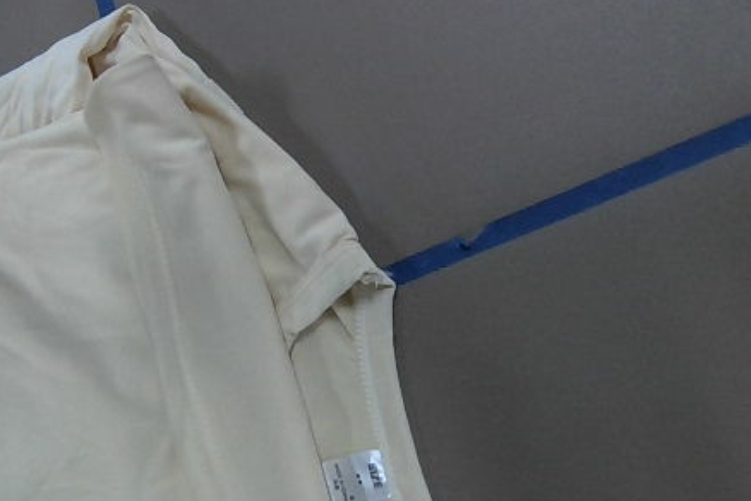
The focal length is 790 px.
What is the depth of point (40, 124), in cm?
42.0
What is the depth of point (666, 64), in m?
0.304
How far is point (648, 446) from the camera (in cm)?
28.8
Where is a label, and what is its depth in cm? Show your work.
Position in the image: (357, 481)
Edge pixels: (328, 488), (384, 472)
Size in pixels = sqrt((384 - 328)**2 + (488 - 472)**2) = 58 px
True size ~ 2.5 cm
Depth = focal length * true size / size in pixels = 790 * 2.5 / 58 = 34.1 cm
